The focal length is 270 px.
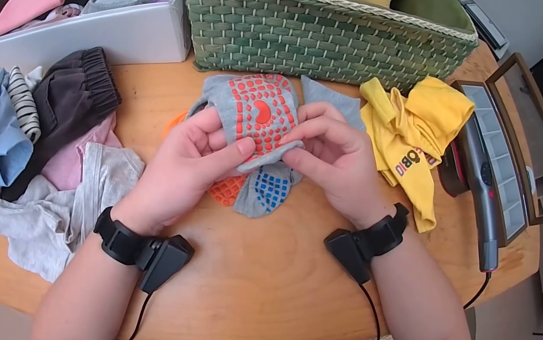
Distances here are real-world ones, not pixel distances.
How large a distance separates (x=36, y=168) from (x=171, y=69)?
0.237 m

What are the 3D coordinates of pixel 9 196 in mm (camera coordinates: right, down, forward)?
(-329, 31, 214)

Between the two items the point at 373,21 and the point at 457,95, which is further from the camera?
the point at 457,95

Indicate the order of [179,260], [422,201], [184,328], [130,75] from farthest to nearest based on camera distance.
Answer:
[130,75] → [422,201] → [184,328] → [179,260]

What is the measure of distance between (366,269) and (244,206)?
0.537ft

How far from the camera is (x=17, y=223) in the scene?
203 mm

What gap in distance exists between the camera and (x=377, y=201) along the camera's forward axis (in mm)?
264

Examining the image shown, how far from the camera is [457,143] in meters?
0.336

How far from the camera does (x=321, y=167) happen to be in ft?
0.810

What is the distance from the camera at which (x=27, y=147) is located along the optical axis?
202mm

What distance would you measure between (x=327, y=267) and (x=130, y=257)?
225 millimetres

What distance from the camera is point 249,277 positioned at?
0.295 meters

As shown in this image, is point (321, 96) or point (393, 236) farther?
point (321, 96)

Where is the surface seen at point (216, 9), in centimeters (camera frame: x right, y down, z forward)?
(-5.3, -17.4, 24.7)

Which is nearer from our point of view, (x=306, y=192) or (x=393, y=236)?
(x=393, y=236)

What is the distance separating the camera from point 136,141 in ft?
1.026

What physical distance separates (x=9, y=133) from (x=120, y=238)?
173mm

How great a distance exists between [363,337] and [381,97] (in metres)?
0.313

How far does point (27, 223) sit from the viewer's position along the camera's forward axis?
8.19 inches

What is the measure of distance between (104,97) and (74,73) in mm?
63

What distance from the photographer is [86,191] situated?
0.804 feet

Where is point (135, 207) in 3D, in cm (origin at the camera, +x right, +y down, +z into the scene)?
(-12.3, 3.4, 22.0)

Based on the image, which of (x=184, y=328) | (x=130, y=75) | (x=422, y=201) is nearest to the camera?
(x=184, y=328)
